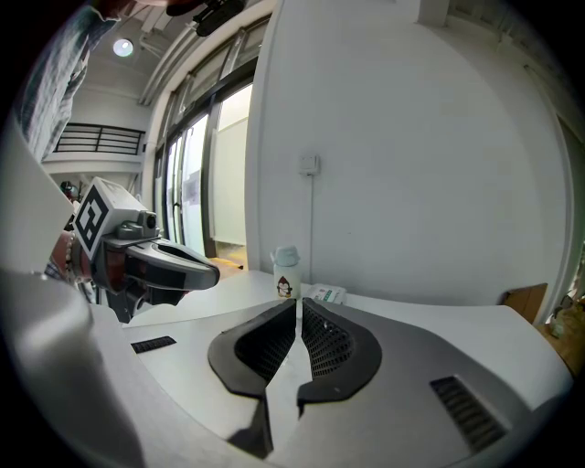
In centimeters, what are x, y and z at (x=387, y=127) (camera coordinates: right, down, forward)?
(36.2, -42.1, 41.5)

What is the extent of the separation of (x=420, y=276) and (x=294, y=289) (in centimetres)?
50.1

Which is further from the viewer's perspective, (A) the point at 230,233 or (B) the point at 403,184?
(A) the point at 230,233

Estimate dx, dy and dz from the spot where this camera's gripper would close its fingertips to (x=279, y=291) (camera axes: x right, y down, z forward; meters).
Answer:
(-0.046, 0.126, 0.296)

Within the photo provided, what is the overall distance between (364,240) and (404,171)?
31.4 cm

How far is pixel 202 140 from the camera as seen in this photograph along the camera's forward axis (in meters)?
1.366

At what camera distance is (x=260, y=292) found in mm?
486

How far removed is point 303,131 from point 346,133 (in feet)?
0.671

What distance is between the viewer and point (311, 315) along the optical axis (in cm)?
8.9

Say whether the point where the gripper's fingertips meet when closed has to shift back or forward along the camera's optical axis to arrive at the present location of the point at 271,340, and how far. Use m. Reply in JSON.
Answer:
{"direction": "back", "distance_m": 0.038}

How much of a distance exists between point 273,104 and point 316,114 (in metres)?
0.288

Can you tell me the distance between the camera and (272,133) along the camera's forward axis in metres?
0.628

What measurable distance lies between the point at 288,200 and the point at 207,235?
4.140 feet

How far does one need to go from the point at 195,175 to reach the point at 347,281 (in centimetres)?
200.5

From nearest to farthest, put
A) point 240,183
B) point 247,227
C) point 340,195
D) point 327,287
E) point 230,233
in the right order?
point 327,287 → point 340,195 → point 247,227 → point 240,183 → point 230,233

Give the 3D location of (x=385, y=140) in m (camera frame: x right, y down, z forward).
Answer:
(0.348, -0.363, 0.429)

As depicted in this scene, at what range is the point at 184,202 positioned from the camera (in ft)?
5.438

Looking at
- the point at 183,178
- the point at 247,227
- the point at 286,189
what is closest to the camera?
the point at 286,189

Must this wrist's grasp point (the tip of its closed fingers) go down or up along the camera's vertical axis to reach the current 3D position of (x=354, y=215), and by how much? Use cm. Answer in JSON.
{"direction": "up", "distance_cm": 12.2}

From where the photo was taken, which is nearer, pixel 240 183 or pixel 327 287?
pixel 327 287

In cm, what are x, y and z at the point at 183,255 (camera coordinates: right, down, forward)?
(-15.1, 3.1, 15.3)

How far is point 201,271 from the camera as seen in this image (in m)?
0.124

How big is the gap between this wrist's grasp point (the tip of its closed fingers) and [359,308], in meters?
0.382

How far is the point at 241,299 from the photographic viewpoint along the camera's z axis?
439 mm

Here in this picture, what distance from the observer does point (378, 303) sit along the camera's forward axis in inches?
15.45

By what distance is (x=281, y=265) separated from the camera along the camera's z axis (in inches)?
15.73

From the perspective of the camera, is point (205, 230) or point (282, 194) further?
point (205, 230)
